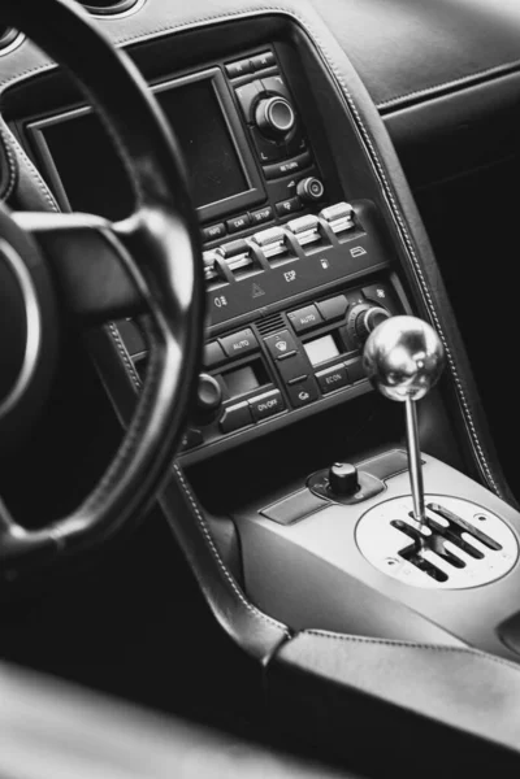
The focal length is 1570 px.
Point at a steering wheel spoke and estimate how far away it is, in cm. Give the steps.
Location: (87, 264)
Edges: (40, 212), (133, 314)
Size in the image = sqrt((133 - 40)^2 + (314 - 212)^2) = 138 px
Real size: about 7.5 cm
Depth = focal length * real size / size in the image = 1570 * 7.5 / 138 = 85.3 cm
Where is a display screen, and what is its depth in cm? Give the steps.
Location: (108, 174)
Edges: (56, 166), (230, 140)
Size in the image = sqrt((230 - 56)^2 + (166 - 140)^2) = 176 px
Real size: about 12.9 cm
Depth = focal length * real size / size in the image = 1570 * 12.9 / 176 = 115.1 cm
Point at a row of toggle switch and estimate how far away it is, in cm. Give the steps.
Location: (276, 242)
Edges: (204, 270), (354, 212)
Size in the image = sqrt((354 - 204)^2 + (270 - 212)^2) = 161 px
Real size: about 11.9 cm
Depth = focal length * real size / size in the image = 1570 * 11.9 / 161 = 116.0 cm
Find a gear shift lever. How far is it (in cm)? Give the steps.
Location: (407, 379)
Edges: (399, 317), (420, 519)
Size in the image = sqrt((420 - 399)^2 + (519 - 317)^2) = 203 px
Real size: about 13.3 cm
Depth = focal length * real size / size in the image = 1570 * 13.3 / 203 = 102.9 cm
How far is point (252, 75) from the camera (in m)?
1.195
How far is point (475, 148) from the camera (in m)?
1.324
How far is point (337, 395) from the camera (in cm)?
117.0
